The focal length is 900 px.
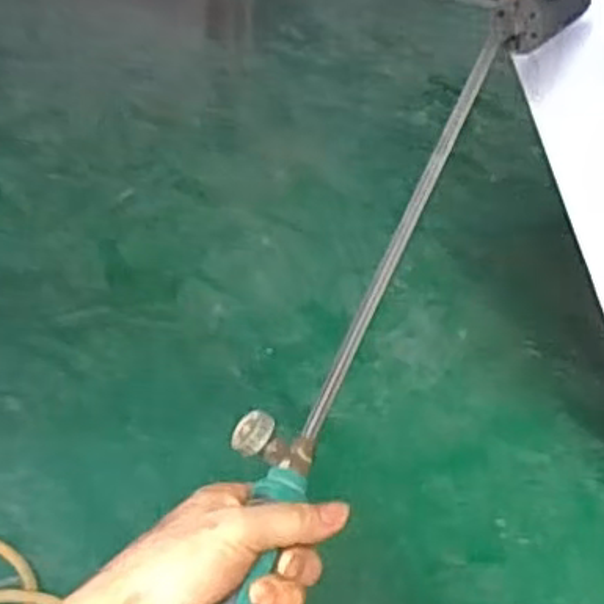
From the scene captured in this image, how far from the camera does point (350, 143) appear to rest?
219.7 cm

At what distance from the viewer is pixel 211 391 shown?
1.639m

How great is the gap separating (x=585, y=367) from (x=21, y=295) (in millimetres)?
1119

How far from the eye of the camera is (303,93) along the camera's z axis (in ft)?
8.036

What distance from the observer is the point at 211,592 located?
1.351ft

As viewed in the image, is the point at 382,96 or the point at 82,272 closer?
the point at 82,272

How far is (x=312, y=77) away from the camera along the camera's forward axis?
2516mm

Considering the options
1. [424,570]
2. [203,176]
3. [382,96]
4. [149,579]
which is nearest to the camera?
[149,579]

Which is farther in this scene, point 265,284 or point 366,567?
point 265,284

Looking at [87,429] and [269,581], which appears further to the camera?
[87,429]

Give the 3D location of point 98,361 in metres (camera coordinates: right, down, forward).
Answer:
(-0.373, 0.110, 1.678)

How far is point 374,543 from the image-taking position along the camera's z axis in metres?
1.364

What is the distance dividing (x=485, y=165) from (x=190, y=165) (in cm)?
68.9

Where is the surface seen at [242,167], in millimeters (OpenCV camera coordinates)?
(-139, -316, 2158)

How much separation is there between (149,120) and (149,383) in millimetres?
913

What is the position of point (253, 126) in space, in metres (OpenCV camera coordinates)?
(-0.121, -0.443, 2.327)

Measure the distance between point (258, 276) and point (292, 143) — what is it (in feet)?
1.709

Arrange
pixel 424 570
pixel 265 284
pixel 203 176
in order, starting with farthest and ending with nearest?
pixel 203 176, pixel 265 284, pixel 424 570

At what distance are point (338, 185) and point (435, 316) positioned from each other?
1.452ft

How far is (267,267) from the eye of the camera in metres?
1.864

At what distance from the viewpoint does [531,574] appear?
4.290 ft

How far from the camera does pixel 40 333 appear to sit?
176.4 centimetres

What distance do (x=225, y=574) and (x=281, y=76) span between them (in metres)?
2.247
